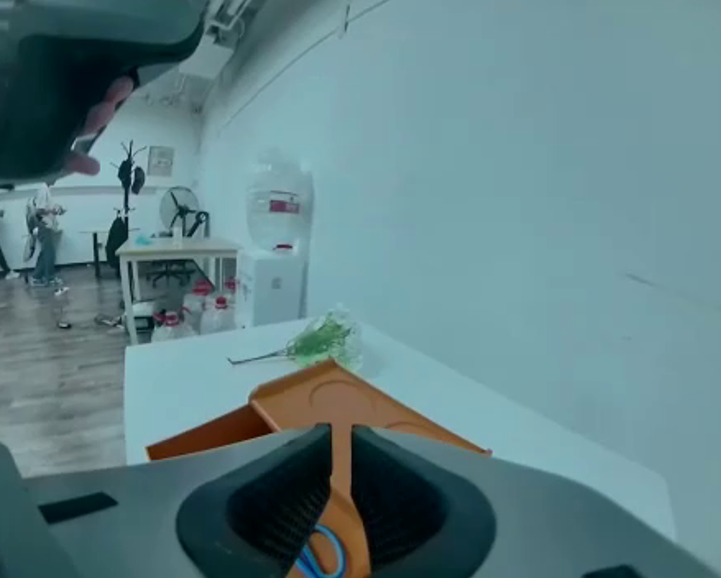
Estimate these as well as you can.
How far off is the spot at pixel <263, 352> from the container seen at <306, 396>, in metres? Around 0.244 metres.
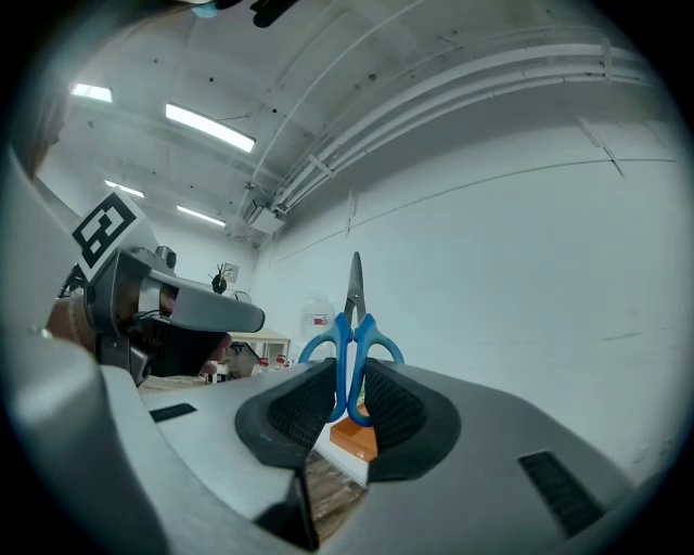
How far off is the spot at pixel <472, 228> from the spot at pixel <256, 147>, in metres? Around 3.233 metres.
